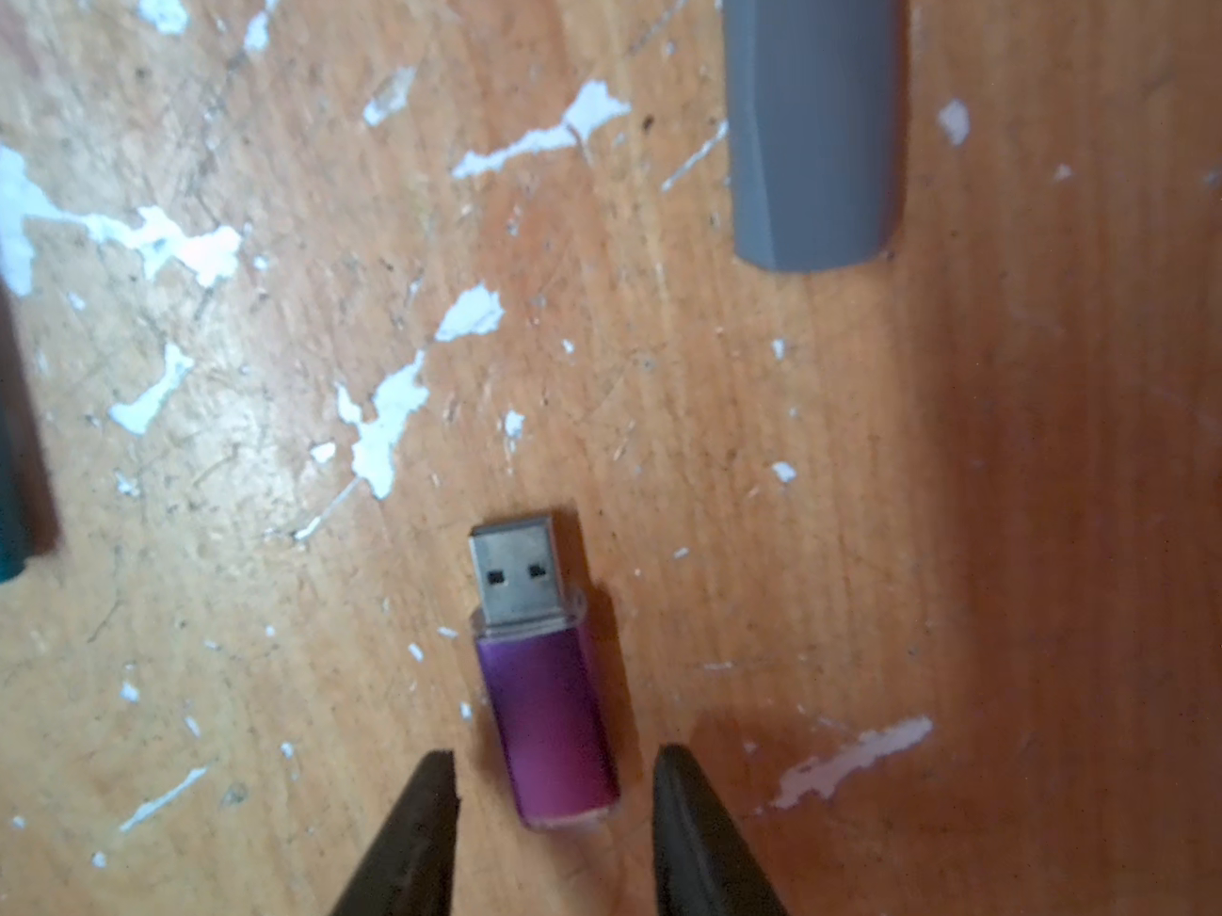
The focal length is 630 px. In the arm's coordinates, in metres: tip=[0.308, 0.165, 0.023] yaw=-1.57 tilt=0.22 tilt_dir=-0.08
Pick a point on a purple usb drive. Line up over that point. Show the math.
Purple usb drive: pixel (544, 705)
Where the gripper would land: (563, 768)
Error right in the image ≈ -0.003 m
Error up in the image ≈ 0.010 m
Image right, in the arm's axes = (cos(yaw), sin(yaw)) = (cos(-1.57), sin(-1.57)) = (0.001, -1.000)
Image up, in the arm's axes = (-sin(yaw), cos(yaw)) = (1.000, 0.001)
Move = error right * image right + error up * image up = -0.003 * (0.001, -1.000) + 0.010 * (1.000, 0.001) = (0.010, 0.003) m
New position = tip + move = (0.308, 0.165) + (0.010, 0.003) = (0.318, 0.168) m
Distance to move = sqrt(0.010^2 + 0.003^2) = 0.010 m
Lined up before moving (within 0.02 m)? 0.010 < 0.02, so yes
